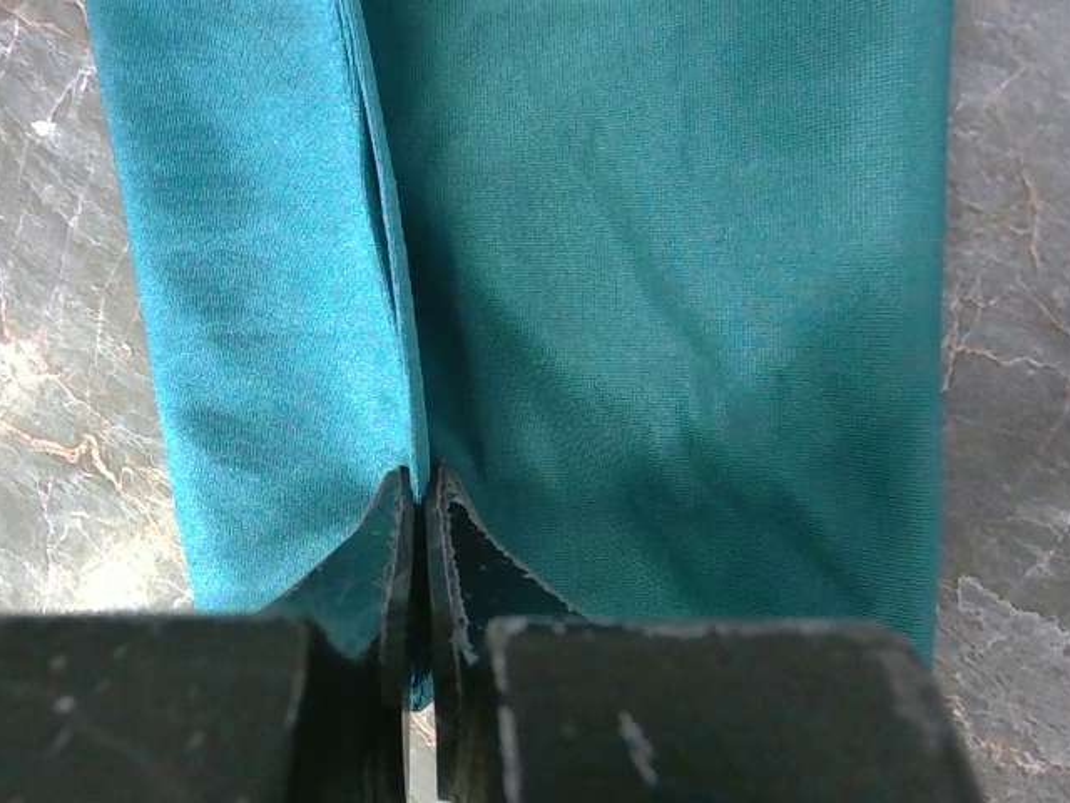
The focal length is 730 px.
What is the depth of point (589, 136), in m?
0.133
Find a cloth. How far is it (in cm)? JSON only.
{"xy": [535, 230], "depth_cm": 13.8}
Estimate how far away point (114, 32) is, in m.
0.147
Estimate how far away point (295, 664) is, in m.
0.034
